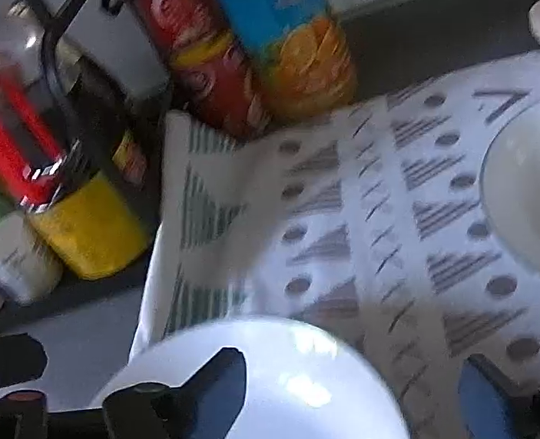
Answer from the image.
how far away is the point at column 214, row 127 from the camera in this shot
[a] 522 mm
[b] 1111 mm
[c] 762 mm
[a]
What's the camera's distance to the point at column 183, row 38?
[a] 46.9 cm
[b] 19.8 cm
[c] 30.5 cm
[a]
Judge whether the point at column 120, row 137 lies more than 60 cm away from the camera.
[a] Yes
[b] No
[b]
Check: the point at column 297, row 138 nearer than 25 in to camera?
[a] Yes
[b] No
[a]
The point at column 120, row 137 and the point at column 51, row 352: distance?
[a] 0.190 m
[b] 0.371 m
[a]
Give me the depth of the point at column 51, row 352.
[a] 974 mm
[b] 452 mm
[b]
